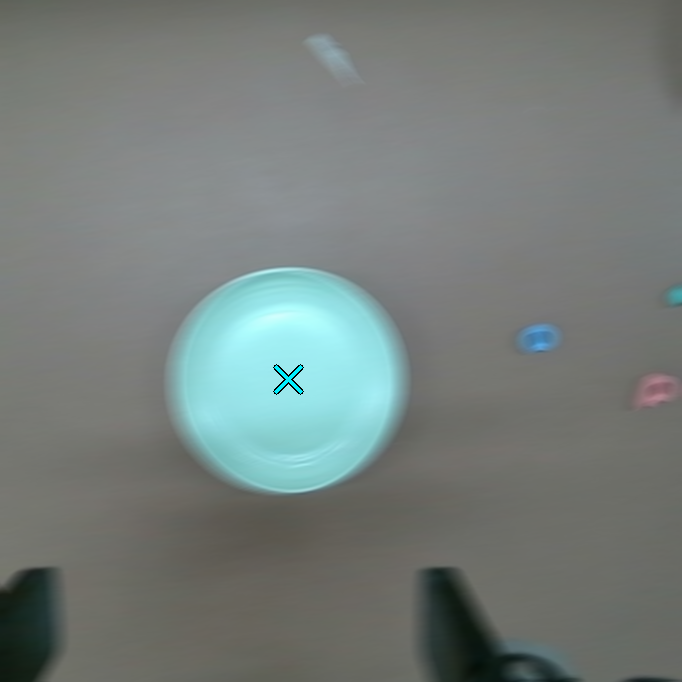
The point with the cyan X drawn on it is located 39.7 cm from the end effector's fingertips.
